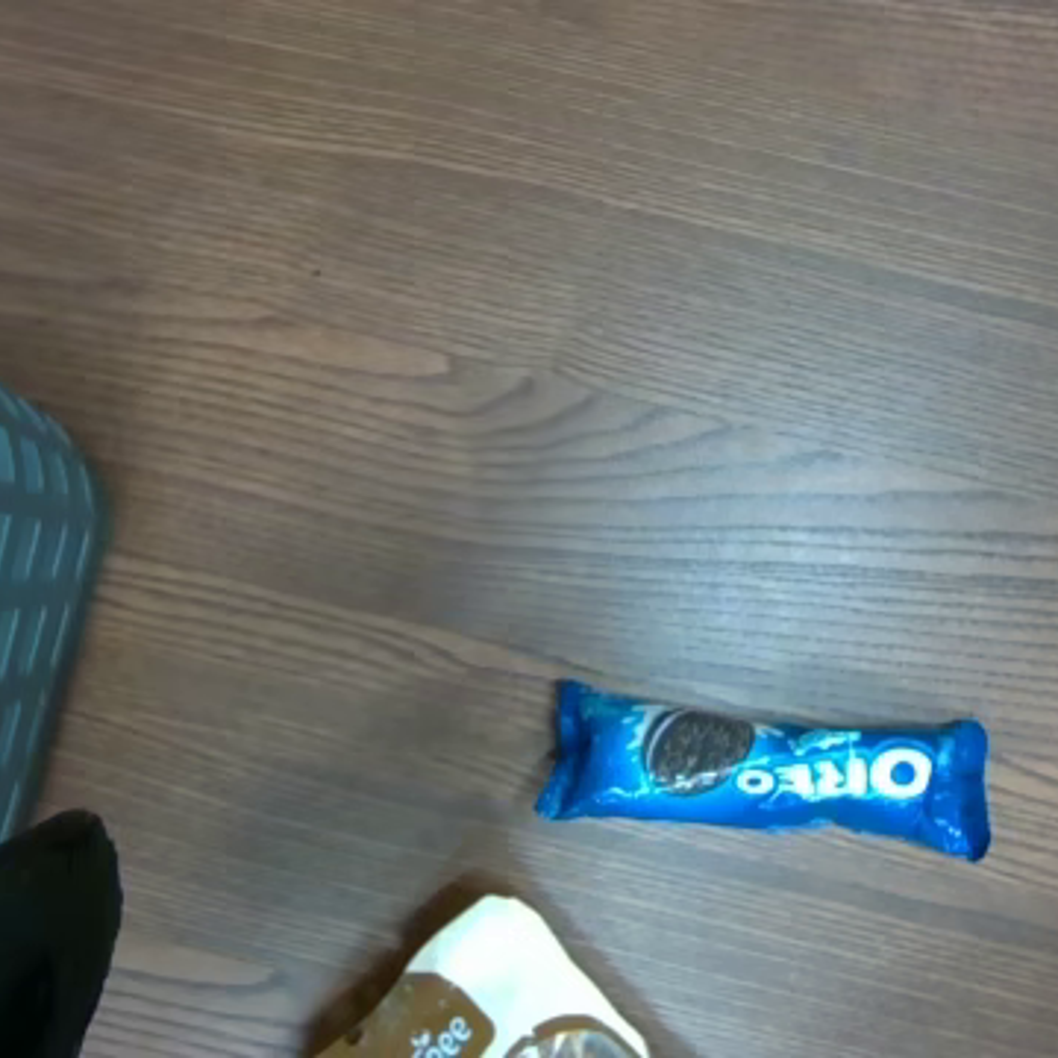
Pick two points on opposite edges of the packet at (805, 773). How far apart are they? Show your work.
Real size ~ 18.3 cm
Edges: (559, 749), (983, 791)
Size in pixels = sqrt((983 - 559)**2 + (791 - 749)**2) = 426 px
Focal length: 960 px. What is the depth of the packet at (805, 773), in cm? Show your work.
Depth = focal length * real size / size in pixels = 960 * 18.3 / 426 = 41.2 cm
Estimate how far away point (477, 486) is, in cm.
43.7
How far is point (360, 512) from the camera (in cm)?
43.3
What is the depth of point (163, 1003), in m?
0.42
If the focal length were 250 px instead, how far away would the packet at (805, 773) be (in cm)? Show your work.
Depth = focal length * real size / size in pixels = 250 * 18.3 / 426 = 10.7 cm
